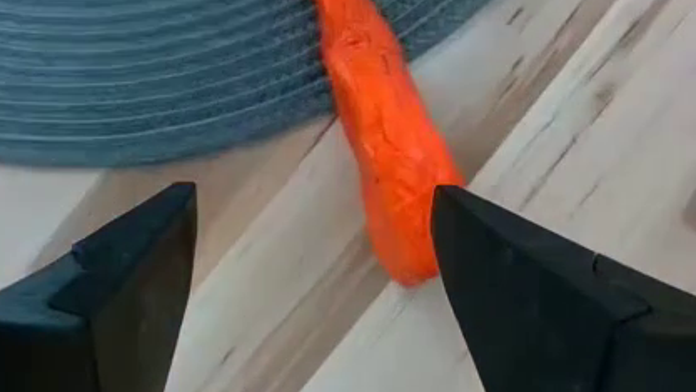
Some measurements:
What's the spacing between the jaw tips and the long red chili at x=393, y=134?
43 millimetres
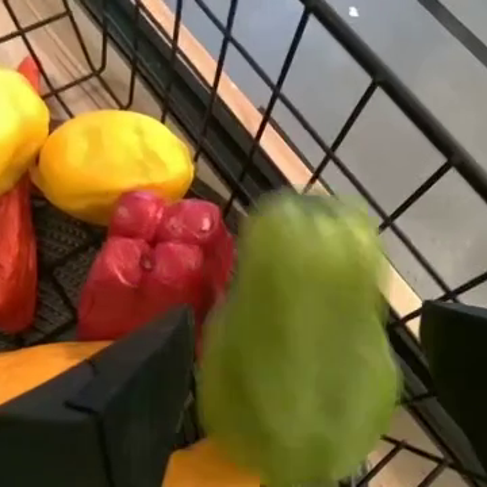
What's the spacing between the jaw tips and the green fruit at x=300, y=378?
16 millimetres
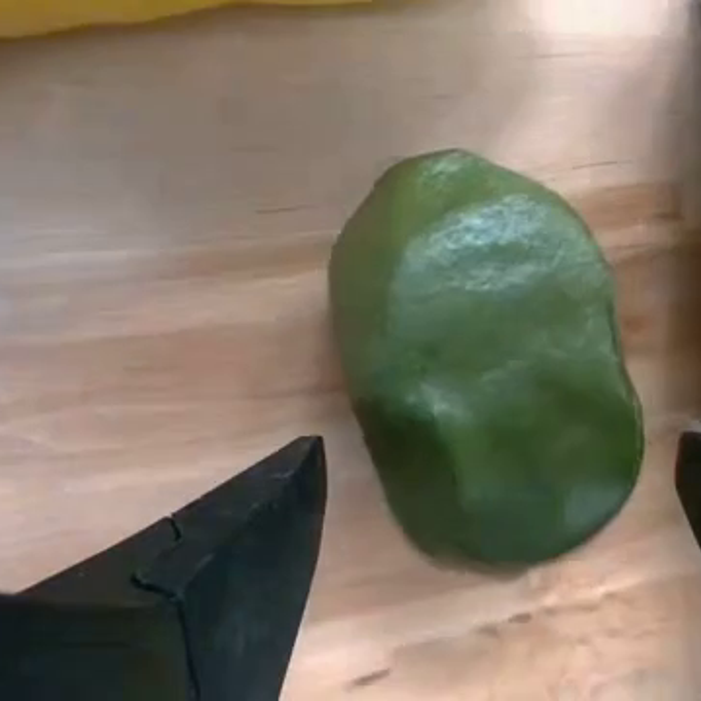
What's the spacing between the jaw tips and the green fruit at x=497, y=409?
17 millimetres
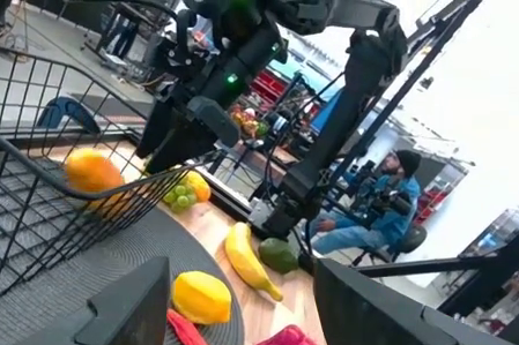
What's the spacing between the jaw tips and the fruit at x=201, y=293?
297 millimetres
